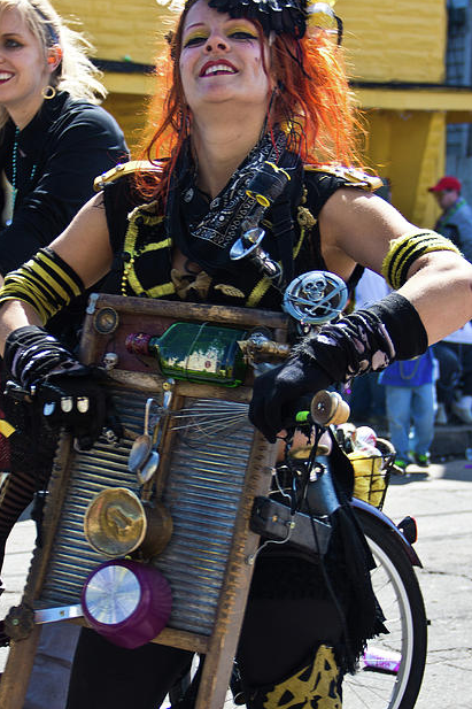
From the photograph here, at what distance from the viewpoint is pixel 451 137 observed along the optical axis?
54.3 ft

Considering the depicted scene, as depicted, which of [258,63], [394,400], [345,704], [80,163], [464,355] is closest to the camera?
[258,63]

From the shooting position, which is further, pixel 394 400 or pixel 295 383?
pixel 394 400

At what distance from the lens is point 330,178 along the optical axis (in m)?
2.46

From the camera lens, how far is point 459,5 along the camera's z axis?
16.2 meters

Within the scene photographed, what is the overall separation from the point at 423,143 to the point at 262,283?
13032mm

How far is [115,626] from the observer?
2066 millimetres

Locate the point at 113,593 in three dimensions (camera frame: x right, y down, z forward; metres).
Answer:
(-0.22, 0.44, 2.10)

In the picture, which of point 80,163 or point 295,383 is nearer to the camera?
point 295,383

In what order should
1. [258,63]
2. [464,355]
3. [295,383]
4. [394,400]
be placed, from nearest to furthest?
[295,383] → [258,63] → [394,400] → [464,355]

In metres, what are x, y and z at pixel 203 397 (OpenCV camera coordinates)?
(-0.06, 0.08, 2.25)

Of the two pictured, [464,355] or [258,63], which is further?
[464,355]

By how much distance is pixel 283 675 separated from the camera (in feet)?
7.49

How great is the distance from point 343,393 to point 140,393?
1.80 feet

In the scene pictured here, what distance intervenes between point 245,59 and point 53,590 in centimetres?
116

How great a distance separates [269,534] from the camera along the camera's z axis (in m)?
2.16

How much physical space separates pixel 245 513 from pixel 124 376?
394 millimetres

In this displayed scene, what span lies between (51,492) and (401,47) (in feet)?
44.2

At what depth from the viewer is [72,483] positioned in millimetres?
2371

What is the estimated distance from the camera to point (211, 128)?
8.03 ft

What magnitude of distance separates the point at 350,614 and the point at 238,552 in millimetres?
344

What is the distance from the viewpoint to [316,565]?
2325 mm

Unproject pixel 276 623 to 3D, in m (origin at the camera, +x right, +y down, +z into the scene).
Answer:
(0.08, 0.54, 2.29)
